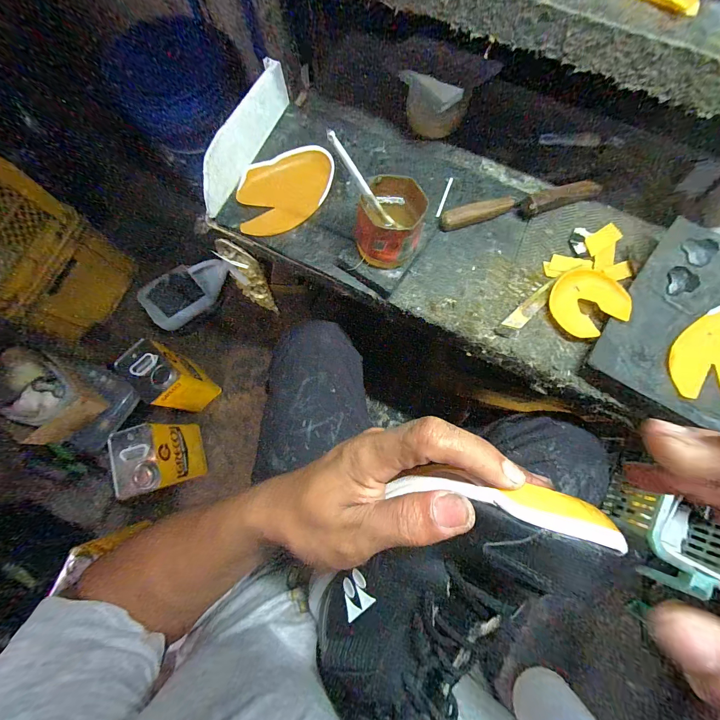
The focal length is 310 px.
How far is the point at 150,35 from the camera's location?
1.146 feet

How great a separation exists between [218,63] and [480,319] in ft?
1.65

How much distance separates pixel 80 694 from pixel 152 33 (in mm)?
601

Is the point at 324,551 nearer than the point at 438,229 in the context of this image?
Yes

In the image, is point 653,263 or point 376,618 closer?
point 376,618

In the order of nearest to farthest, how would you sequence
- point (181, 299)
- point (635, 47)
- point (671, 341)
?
point (635, 47) < point (671, 341) < point (181, 299)

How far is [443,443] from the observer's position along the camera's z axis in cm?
14.1

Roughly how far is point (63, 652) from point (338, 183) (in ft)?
1.77

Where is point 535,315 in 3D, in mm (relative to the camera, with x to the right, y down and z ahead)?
(231, -58, 404)

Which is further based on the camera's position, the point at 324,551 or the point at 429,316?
the point at 429,316

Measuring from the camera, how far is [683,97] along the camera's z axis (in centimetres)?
29.4

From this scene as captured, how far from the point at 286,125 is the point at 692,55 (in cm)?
47.5

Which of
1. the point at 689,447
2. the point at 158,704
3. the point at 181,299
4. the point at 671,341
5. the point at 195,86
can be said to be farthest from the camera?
the point at 181,299

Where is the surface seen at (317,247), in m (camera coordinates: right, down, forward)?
(-0.061, -0.161, 0.440)

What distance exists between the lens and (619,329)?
376 millimetres

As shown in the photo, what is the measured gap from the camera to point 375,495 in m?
0.17

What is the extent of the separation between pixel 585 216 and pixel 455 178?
0.19 metres

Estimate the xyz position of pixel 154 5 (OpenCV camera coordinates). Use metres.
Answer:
(-0.230, -0.398, 0.345)

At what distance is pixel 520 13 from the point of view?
0.969ft

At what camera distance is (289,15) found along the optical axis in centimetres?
41.5

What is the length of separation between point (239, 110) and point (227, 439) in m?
0.92

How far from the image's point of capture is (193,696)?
0.641 feet

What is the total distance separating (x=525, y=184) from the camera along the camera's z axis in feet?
1.54
